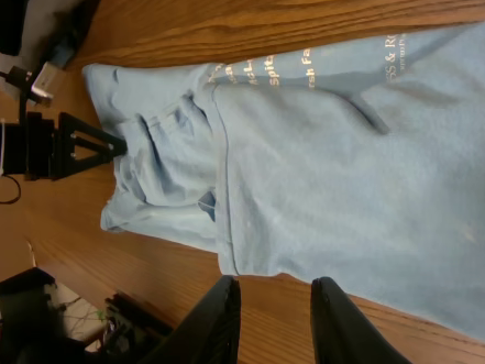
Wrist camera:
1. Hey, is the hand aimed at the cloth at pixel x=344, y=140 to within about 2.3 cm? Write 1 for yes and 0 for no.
0
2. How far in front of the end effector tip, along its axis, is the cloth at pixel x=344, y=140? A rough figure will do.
16 cm more.
